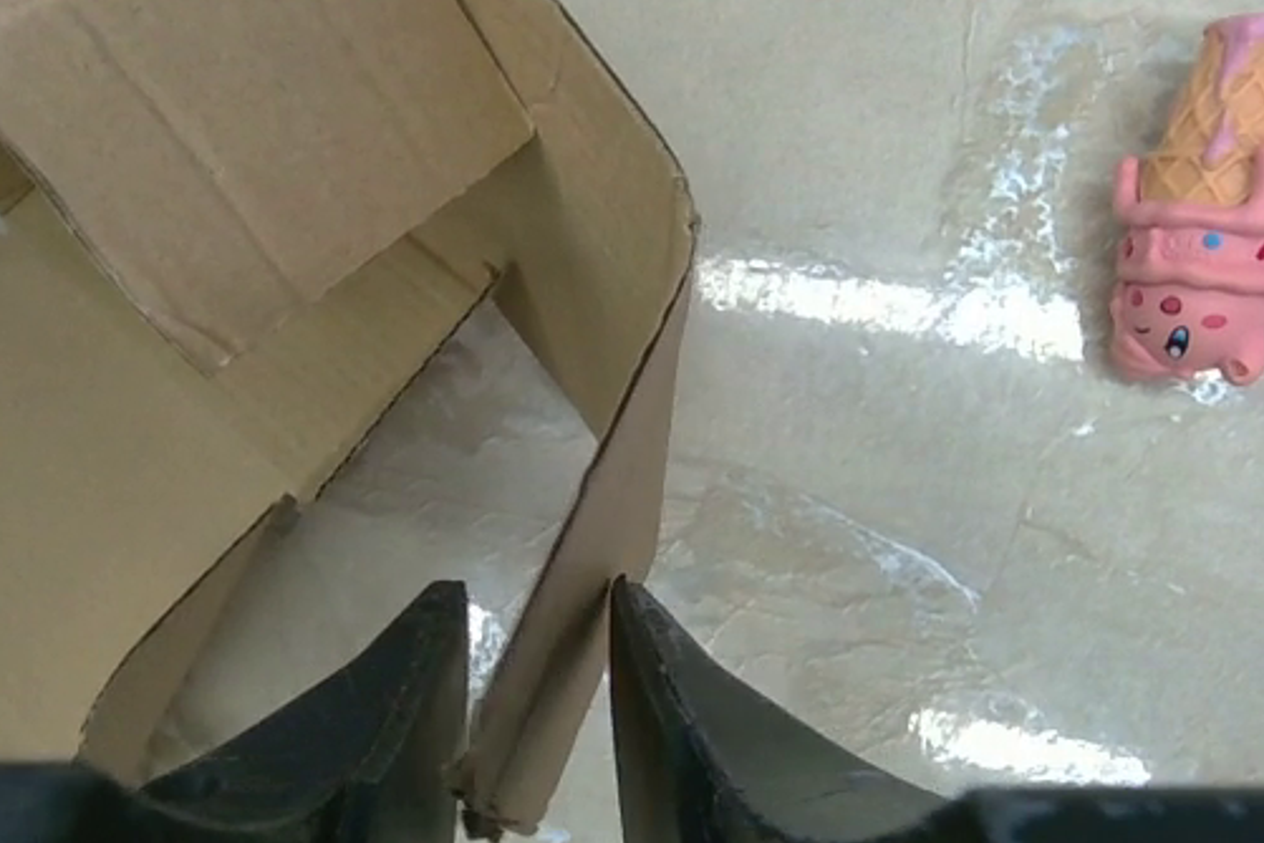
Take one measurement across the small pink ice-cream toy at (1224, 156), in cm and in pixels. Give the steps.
Real span ≈ 6.8 cm
Endpoints: (1215, 366), (1230, 20)
Apparent span = √((1230 − 1215)² + (366 − 20)²) = 346 px
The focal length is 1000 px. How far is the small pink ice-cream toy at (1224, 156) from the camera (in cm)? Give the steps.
Depth = focal length × real span ÷ apparent span = 1000 × 6.8 ÷ 346 = 19.7 cm
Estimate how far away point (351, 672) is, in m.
0.105
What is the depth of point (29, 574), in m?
0.237
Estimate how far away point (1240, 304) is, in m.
0.197
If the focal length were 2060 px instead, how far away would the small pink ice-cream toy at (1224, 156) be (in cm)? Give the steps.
Depth = focal length × real span ÷ apparent span = 2060 × 6.8 ÷ 346 = 40.5 cm
